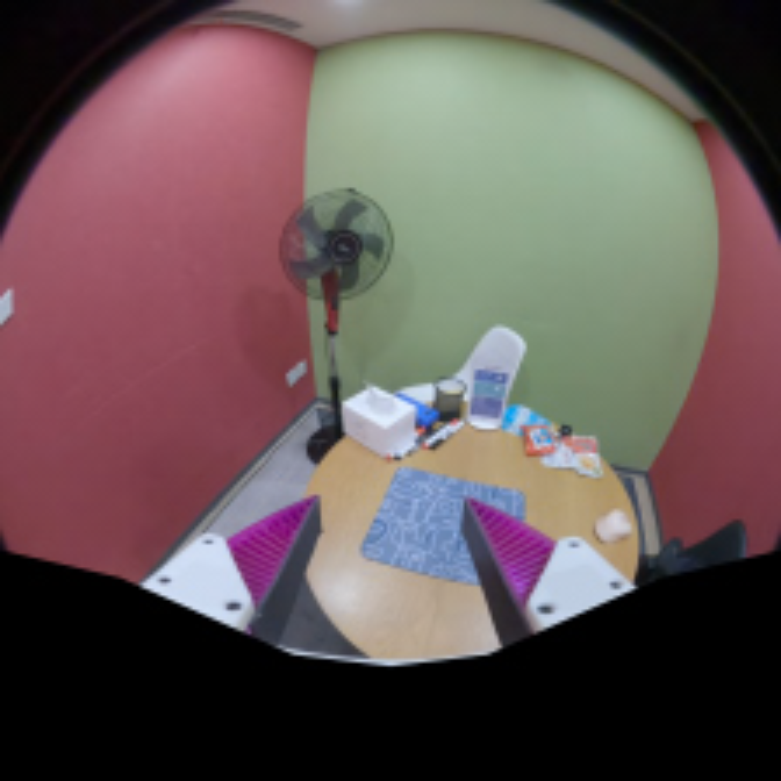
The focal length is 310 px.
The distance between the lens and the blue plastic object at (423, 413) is 80.8 cm.
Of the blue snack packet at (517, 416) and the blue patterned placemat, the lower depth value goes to the blue patterned placemat.
